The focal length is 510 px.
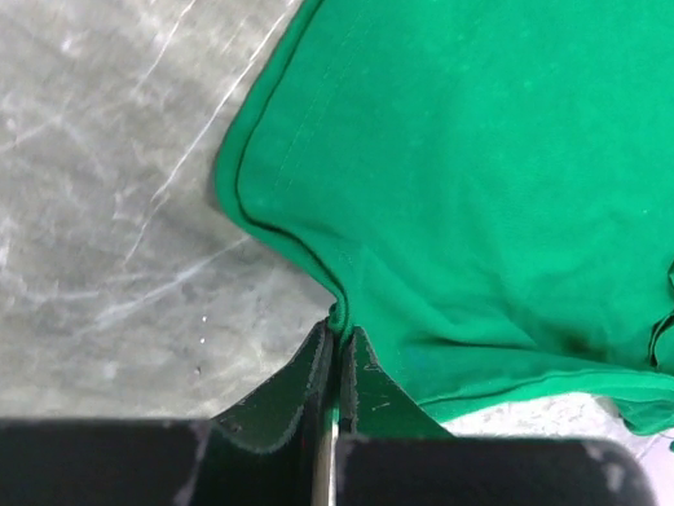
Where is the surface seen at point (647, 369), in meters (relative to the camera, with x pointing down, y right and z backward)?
(0.107, 0.286, -0.445)

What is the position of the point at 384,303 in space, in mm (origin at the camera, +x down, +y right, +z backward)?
(23, 22, -232)

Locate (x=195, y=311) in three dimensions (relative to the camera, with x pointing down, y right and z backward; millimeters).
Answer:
(22, -54, -196)

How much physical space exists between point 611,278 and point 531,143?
0.164m

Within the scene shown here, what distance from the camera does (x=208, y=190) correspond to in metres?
0.175

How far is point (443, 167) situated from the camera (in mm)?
218

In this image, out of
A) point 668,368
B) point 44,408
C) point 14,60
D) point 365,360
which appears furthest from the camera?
point 668,368

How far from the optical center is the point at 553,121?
24.1 cm

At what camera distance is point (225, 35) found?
15.3 centimetres

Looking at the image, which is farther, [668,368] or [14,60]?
[668,368]

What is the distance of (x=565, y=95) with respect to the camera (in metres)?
0.237

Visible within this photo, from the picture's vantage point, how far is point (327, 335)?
5.16 inches

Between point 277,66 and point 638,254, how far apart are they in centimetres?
30.6

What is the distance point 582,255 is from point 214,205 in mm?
239

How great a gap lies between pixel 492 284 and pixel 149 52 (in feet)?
0.665

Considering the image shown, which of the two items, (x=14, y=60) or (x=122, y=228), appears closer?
(x=14, y=60)

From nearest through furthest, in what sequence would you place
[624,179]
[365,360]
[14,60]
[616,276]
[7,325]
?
1. [365,360]
2. [14,60]
3. [7,325]
4. [624,179]
5. [616,276]

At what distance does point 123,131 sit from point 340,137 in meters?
0.073

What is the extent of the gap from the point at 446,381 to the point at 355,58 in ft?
0.551

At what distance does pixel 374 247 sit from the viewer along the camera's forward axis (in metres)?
0.220

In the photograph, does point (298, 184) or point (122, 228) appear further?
point (298, 184)

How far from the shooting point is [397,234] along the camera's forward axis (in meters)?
0.223

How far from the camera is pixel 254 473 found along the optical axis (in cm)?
4.4
